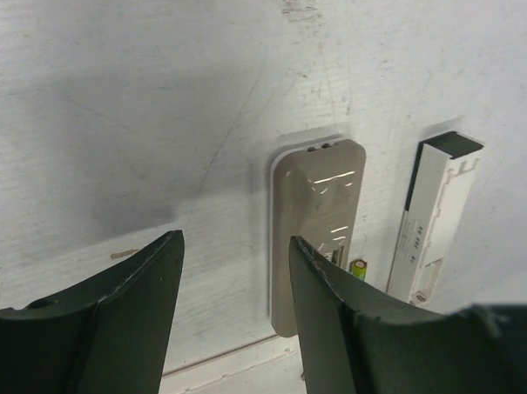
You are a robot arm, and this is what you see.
Straight-line distance, gripper fingertips to the white strip at (x=210, y=371)?
A: 0.382m
B: 0.135m
C: 0.227m
D: 0.080m
=> B
